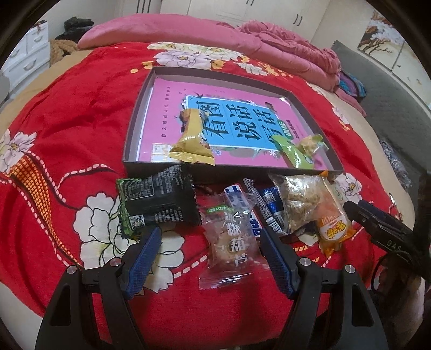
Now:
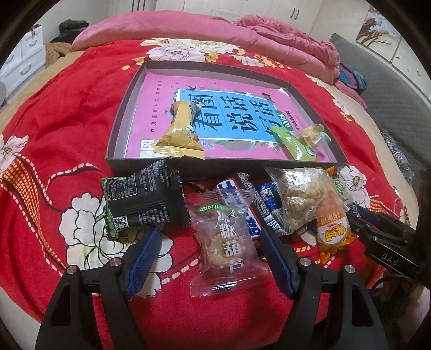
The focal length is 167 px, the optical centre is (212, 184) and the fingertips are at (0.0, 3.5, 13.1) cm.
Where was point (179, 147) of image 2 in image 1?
[192, 153]
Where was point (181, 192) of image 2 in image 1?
[194, 194]
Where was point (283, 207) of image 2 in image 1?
[284, 209]
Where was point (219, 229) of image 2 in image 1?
[226, 228]
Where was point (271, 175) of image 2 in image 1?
[274, 180]
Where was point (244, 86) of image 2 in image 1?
[248, 95]
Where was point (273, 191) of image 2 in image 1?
[275, 195]
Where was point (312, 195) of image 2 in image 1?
[310, 200]
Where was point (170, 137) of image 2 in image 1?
[184, 144]
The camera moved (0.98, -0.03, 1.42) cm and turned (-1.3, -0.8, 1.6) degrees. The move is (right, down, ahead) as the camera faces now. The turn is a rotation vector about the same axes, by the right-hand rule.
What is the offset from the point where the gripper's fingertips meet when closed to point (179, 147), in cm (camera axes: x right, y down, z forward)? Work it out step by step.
In image 1: (192, 153)
Lens distortion: small
Corrected for the turn = (192, 153) rotated by (1.3, 0.8, -1.6) degrees = (193, 150)
Shift in x = 193 - 179 = 14 px
Pixels from centre = 193 - 212 = -19 px
Depth = (focal length · move right - pixels from centre · move ahead) / shift = (167 · 0.98 - (-19) · 1.42) / 14 = (163.66 - (-26.98)) / 14 = 190.64 / 14 = 13.6 cm
Right of the camera = (x - centre x) · depth / focal length = (179 - 212) · 13.6 / 167 = -2.7 cm
Down from the camera = (y - centre y) · depth / focal length = (147 - 184) · 13.6 / 167 = -3.0 cm
Offset = (right, down, depth) - fingertips = (-2.7, -3.0, 13.6) - (0.0, 3.5, 13.1) = (-2.7, -6.5, 0.5) cm
Between the fingers? no
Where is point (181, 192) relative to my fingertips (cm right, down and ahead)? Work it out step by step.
In image 1: (194, 194)
Lens distortion: small
Corrected for the turn = (194, 194) rotated by (1.3, 0.8, -1.6) degrees = (197, 191)
Shift in x = 197 - 181 = 16 px
Pixels from centre = 197 - 212 = -15 px
Depth = (focal length · move right - pixels from centre · move ahead) / shift = (167 · 0.98 - (-15) · 1.42) / 16 = (163.66 - (-21.3)) / 16 = 184.96 / 16 = 11.6 cm
Right of the camera = (x - centre x) · depth / focal length = (181 - 212) · 11.6 / 167 = -2.2 cm
Down from the camera = (y - centre y) · depth / focal length = (192 - 184) · 11.6 / 167 = 0.6 cm
Offset = (right, down, depth) - fingertips = (-2.2, 0.6, 11.6) - (0.0, 3.5, 13.1) = (-2.2, -2.9, -1.5) cm
Between the fingers? no
